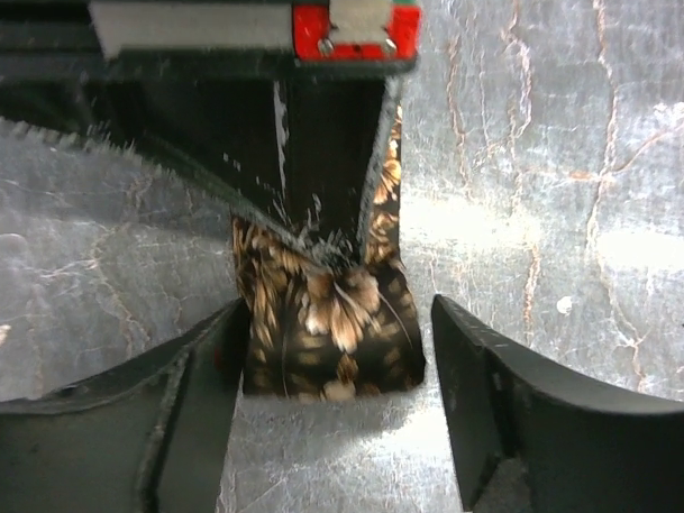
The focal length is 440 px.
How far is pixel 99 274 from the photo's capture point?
14.9cm

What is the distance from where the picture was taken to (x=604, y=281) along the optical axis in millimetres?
179

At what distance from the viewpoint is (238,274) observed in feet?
0.483

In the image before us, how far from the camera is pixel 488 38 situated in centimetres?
17.4

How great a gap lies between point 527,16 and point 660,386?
0.163 meters

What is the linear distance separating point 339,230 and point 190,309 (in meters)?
0.063

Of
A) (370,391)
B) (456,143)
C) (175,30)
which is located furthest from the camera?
(456,143)

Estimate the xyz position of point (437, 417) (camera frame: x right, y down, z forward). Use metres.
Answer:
(0.036, 0.060, 0.166)

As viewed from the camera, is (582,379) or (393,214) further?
(393,214)

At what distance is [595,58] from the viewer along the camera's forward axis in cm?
18.2

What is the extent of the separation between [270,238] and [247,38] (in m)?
0.077

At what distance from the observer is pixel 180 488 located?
88mm

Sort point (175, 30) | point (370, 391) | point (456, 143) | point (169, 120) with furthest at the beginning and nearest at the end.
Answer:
point (456, 143) > point (370, 391) > point (169, 120) > point (175, 30)

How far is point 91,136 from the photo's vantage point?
88mm

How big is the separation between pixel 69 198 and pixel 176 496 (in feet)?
0.357

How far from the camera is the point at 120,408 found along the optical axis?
0.216ft

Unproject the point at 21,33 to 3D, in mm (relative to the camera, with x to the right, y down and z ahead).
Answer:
(-50, -35, 68)

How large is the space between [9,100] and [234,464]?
127 millimetres

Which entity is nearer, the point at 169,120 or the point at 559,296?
the point at 169,120

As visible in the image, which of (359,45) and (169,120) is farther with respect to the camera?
(169,120)

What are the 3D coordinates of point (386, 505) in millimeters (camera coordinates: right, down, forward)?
(16, 92, 162)

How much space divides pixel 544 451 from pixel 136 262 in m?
0.134

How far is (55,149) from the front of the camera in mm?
148
